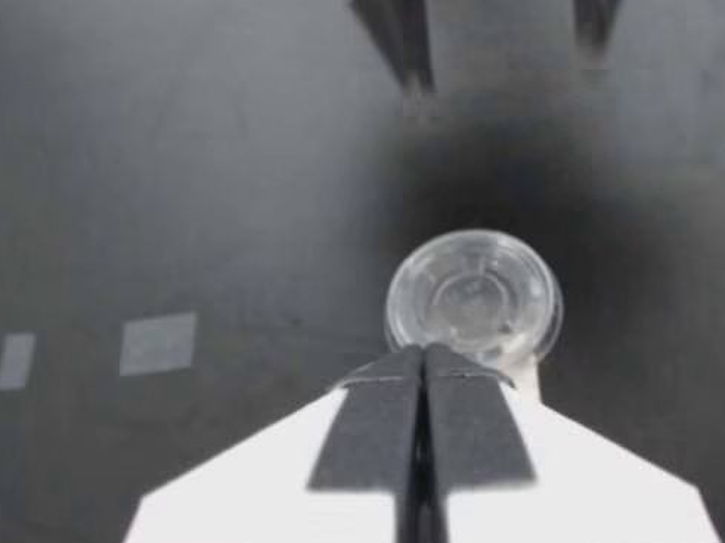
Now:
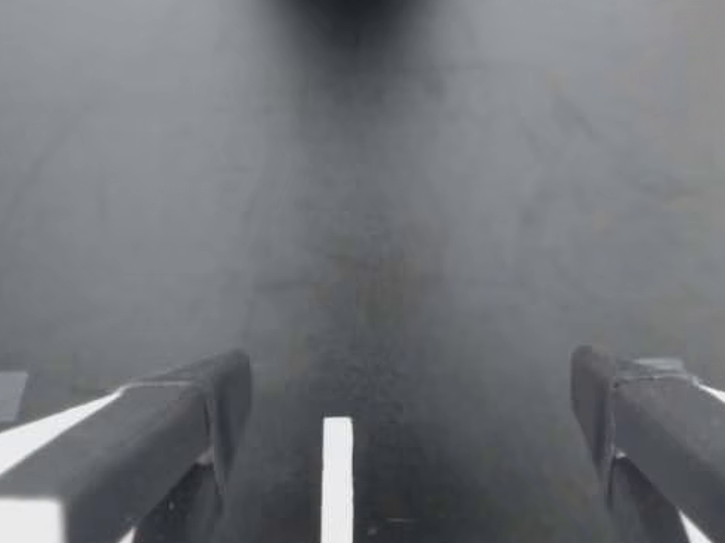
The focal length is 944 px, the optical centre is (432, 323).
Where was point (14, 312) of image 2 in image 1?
[172, 251]
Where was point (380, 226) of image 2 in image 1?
[539, 109]
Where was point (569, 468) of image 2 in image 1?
out of view
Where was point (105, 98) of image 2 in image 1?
[228, 4]
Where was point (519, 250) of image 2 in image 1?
[699, 117]
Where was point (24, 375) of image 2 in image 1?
[192, 317]
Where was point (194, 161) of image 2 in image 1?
[329, 62]
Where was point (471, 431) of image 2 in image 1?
[668, 333]
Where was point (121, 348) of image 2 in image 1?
[284, 279]
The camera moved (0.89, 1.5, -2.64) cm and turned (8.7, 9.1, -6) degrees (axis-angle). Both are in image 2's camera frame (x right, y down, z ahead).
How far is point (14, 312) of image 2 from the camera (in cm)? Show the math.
Match in image 1: (172, 251)
Lens distortion: small
Without the rotation = (172, 251) rotated by (-8.7, -9.1, 6) degrees = (5, 358)
Disparity in y = 358 − 312 = 46 px
Pixels from centre = 358 − 323 = 35 px
Depth = (focal length × move down − pixels from centre × move ahead) ÷ disparity = (944 × 1.5 − 35 × (-2.64)) ÷ 46 = (1416 − (-92.4)) ÷ 46 = 1508.4 ÷ 46 = 32.8 cm
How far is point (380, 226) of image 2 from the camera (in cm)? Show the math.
Match in image 1: (539, 109)
Lens distortion: small
Without the rotation = (539, 109) rotated by (-8.7, -9.1, 6) degrees = (402, 261)
Disparity in y = 261 − 226 = 35 px
Pixels from centre = 261 − 323 = -62 px
Depth = (focal length × move down − pixels from centre × move ahead) ÷ disparity = (944 × 1.5 − (-62) × (-2.64)) ÷ 35 = (1416 − 163.68) ÷ 35 = 1252.32 ÷ 35 = 35.8 cm
